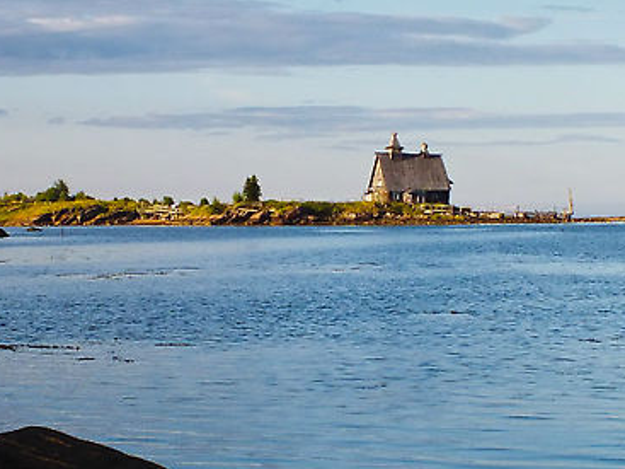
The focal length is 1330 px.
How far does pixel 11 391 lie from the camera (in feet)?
110

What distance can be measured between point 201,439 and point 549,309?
39754 millimetres

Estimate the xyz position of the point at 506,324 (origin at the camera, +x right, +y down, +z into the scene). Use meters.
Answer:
(7.99, 3.73, 54.60)

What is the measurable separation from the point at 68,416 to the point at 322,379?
911 centimetres

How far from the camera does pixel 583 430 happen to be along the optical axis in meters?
27.1

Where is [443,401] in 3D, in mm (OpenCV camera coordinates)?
(3158, 4023, 31839)

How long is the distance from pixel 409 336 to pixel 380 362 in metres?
9.03

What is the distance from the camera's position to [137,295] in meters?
74.3

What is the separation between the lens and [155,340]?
159 ft

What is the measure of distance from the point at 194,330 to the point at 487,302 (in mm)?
21317

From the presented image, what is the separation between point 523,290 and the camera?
259 feet

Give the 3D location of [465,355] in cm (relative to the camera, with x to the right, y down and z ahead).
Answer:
(493, 390, 4261)

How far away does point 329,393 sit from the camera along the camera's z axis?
33.5 metres

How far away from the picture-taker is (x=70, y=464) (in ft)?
46.5

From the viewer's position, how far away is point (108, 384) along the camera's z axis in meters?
35.2

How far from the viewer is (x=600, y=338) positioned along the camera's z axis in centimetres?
4822
